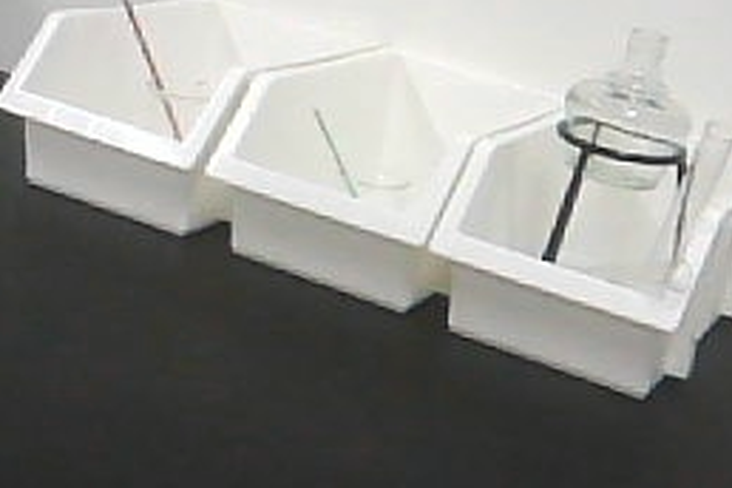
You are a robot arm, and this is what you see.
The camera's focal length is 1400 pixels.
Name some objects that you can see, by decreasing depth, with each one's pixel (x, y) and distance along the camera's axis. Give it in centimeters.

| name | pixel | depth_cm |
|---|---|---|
| white plastic bin | [341, 174] | 97.1 |
| black ring stand | [583, 134] | 84.5 |
| clear glass flask | [628, 112] | 84.2 |

